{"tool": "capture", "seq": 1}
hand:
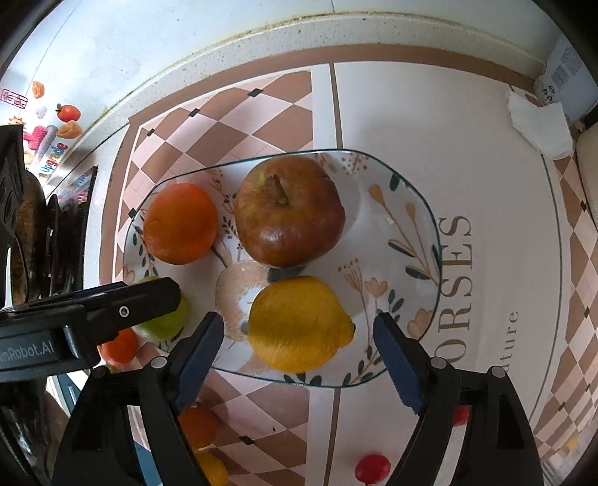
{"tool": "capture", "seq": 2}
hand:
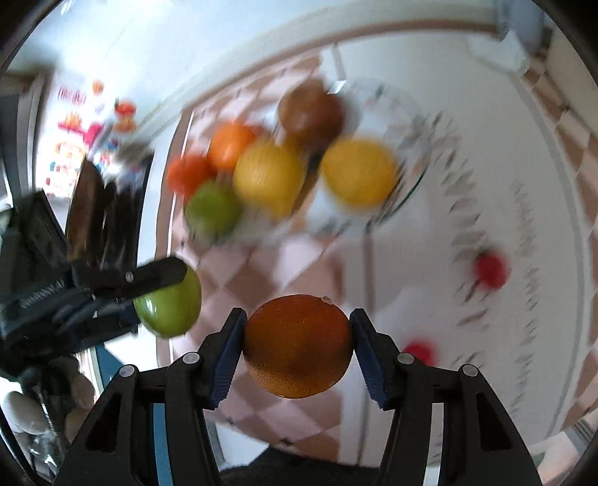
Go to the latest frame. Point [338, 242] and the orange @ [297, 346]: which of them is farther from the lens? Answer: Comparing the orange @ [297, 346] and point [338, 242], the more distant object is point [338, 242].
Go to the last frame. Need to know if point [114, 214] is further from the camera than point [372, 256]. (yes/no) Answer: yes
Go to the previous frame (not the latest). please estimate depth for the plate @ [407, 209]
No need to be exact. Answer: The distance from the camera to the plate @ [407, 209] is 134 millimetres.
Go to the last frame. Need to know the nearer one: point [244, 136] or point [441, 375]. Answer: From the camera's viewpoint, the closer of point [244, 136] and point [441, 375] is point [441, 375].
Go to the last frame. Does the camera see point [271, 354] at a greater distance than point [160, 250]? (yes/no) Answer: no
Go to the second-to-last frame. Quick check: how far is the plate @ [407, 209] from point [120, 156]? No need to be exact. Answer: The distance from the plate @ [407, 209] to point [120, 156] is 394 millimetres.
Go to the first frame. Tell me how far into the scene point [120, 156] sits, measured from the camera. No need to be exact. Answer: The camera is separated from point [120, 156] by 262 millimetres.
